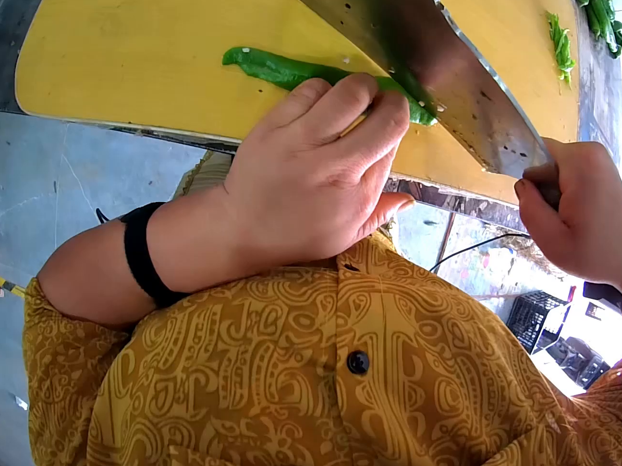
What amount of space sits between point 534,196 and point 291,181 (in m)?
0.140

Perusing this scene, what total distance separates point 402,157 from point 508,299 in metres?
1.921

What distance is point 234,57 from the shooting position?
0.463 feet

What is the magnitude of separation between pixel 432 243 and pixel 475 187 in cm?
104.7

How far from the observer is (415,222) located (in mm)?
1132

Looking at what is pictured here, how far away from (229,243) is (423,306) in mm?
117

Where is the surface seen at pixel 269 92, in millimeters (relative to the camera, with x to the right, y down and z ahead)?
(-26, -80, 156)

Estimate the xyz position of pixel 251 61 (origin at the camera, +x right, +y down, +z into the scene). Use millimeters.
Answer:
(-37, -96, 144)

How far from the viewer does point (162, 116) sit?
146mm

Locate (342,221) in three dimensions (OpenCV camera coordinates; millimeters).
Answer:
(16, -6, 153)

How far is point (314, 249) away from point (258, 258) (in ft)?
0.107

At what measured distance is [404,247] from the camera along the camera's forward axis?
1169 mm

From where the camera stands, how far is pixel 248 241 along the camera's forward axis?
0.159 meters

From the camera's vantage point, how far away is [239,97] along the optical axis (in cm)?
15.3

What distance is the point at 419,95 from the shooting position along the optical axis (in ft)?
0.566

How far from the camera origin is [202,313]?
0.144m

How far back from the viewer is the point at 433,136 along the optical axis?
0.194 metres
